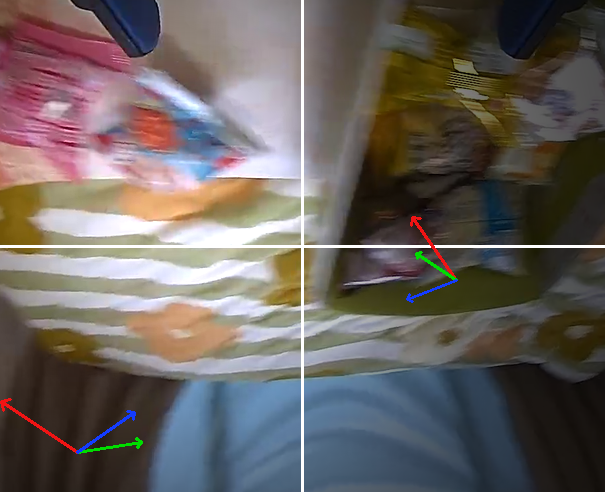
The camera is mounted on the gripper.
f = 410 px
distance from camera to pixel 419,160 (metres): 0.297
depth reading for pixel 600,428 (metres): 1.085
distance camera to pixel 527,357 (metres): 1.179
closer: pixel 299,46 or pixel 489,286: pixel 299,46
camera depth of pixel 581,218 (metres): 0.340
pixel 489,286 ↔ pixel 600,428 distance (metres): 1.297
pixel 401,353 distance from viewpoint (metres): 1.096
